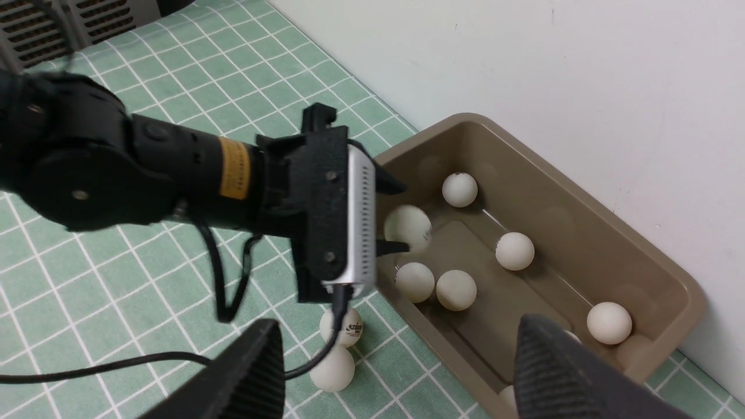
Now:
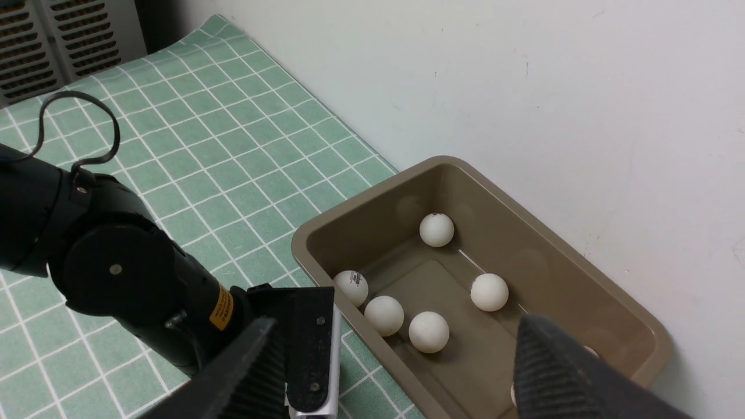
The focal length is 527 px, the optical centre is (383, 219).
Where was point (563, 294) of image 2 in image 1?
[591, 251]
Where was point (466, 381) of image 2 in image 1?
[492, 340]
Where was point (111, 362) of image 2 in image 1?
[142, 326]
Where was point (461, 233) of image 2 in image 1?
[485, 193]
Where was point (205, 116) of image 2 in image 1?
[222, 80]
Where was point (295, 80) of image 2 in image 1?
[311, 40]
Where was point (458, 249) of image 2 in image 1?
[483, 209]
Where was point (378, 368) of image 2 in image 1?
[404, 327]
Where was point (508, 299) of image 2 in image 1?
[535, 258]
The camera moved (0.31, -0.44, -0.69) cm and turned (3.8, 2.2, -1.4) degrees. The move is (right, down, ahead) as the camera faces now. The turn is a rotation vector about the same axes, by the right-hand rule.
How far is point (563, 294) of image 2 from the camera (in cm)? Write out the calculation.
In image 1: (591, 251)
Lens distortion: small
Corrected for the turn = (591, 251) rotated by (-3.8, -2.2, 1.4) degrees = (568, 290)
Shift in x = 568 - 563 = 5 px, too small to triangulate
Depth: about 54.1 cm
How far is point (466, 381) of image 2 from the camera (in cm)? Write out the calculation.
In image 1: (492, 340)
Lens distortion: small
Corrected for the turn = (492, 340) rotated by (-3.8, -2.2, 1.4) degrees = (469, 379)
Shift in x = 469 - 466 = 3 px, too small to triangulate
Depth: about 52.8 cm
